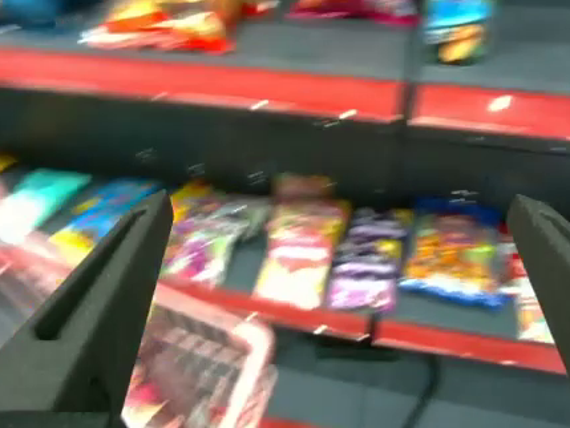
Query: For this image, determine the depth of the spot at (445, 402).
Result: Approximately 96.9 centimetres.
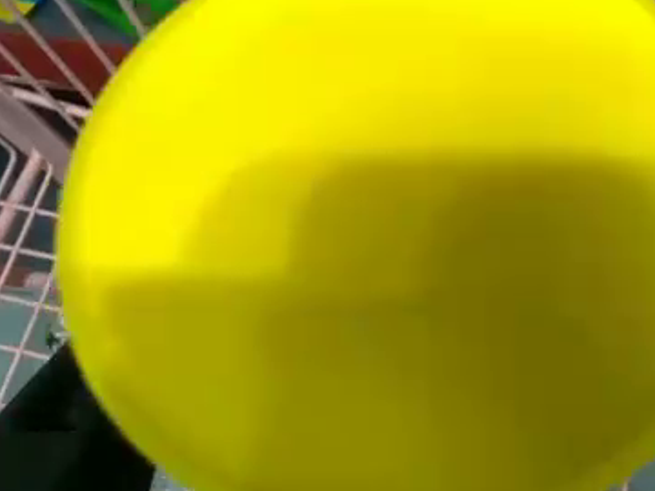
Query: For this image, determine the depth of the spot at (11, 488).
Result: Approximately 7.4 centimetres.
